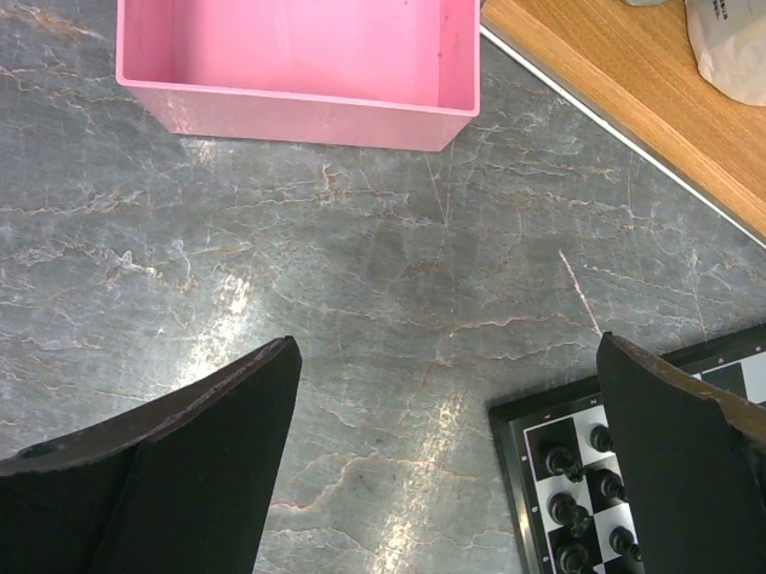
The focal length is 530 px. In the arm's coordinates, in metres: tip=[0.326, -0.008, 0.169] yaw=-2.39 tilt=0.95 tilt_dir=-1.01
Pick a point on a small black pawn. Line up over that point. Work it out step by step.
Small black pawn: pixel (622, 538)
Where the gripper would land: (378, 329)
Offset right in the picture ≈ 0.150 m
Offset up in the picture ≈ -0.129 m
Picture right, in the arm's axes = (cos(yaw), sin(yaw)) = (cos(-2.39), sin(-2.39)) = (-0.731, -0.683)
Picture up, in the arm's axes = (-sin(yaw), cos(yaw)) = (0.683, -0.731)
Move = offset right × picture right + offset up × picture up = 0.150 × (-0.731, -0.683) + (-0.129) × (0.683, -0.731) = (-0.198, -0.008) m
Target = tip + move = (0.326, -0.008) + (-0.198, -0.008) = (0.128, -0.016) m
Distance to move = √((-0.198)² + (-0.008)²) = 0.198 m
Already lined up (within 0.02 m)? 0.198 ≥ 0.02, so no
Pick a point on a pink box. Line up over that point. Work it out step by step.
Pink box: pixel (333, 68)
Where the gripper would land: (378, 329)
Offset right in the picture ≈ -0.027 m
Offset up in the picture ≈ 0.148 m
Picture right, in the arm's axes = (cos(yaw), sin(yaw)) = (cos(-2.39), sin(-2.39)) = (-0.731, -0.683)
Picture up, in the arm's axes = (-sin(yaw), cos(yaw)) = (0.683, -0.731)
Move = offset right × picture right + offset up × picture up = -0.027 × (-0.731, -0.683) + 0.148 × (0.683, -0.731) = (0.121, -0.090) m
Target = tip + move = (0.326, -0.008) + (0.121, -0.090) = (0.447, -0.098) m
Distance to move = √(0.121² + (-0.090)²) = 0.151 m
Already lined up (within 0.02 m)? 0.151 ≥ 0.02, so no
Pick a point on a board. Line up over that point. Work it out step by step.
Board: pixel (743, 361)
Where the gripper would land: (378, 329)
Offset right in the picture ≈ 0.243 m
Offset up in the picture ≈ -0.023 m
Picture right, in the arm's axes = (cos(yaw), sin(yaw)) = (cos(-2.39), sin(-2.39)) = (-0.731, -0.683)
Picture up, in the arm's axes = (-sin(yaw), cos(yaw)) = (0.683, -0.731)
Move = offset right × picture right + offset up × picture up = 0.243 × (-0.731, -0.683) + (-0.023) × (0.683, -0.731) = (-0.193, -0.149) m
Target = tip + move = (0.326, -0.008) + (-0.193, -0.149) = (0.133, -0.157) m
Distance to move = √((-0.193)² + (-0.149)²) = 0.244 m
Already lined up (within 0.02 m)? 0.244 ≥ 0.02, so no
